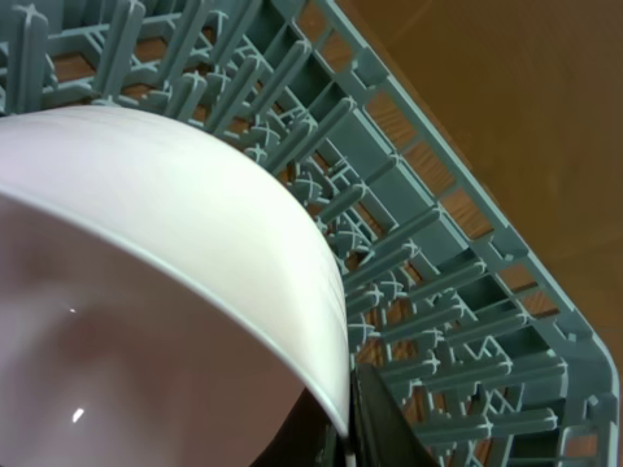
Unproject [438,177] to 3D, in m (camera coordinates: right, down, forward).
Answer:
(0.106, -0.047, 0.345)

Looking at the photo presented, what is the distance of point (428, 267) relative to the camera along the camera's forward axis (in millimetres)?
387

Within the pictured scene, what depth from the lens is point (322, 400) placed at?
70 millimetres

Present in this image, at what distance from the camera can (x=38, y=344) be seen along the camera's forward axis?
0.495 ft

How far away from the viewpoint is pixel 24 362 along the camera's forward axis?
5.87 inches

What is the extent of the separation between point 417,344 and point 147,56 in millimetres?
290

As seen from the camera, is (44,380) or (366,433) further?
(44,380)

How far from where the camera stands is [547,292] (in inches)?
13.46

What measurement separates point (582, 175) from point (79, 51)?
51.8 cm

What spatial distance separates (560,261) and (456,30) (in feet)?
1.09

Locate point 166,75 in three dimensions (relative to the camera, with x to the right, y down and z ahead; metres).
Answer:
(-0.101, -0.111, 0.303)

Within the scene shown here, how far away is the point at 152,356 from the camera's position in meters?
0.16

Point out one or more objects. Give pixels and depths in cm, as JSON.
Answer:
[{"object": "pale pink bowl", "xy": [130, 286], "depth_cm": 15.0}]

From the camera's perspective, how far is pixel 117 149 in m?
0.09

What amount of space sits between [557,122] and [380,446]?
530 millimetres

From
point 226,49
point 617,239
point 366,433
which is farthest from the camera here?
point 617,239

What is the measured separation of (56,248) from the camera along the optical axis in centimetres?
13.9

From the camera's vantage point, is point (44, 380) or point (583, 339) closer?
point (44, 380)
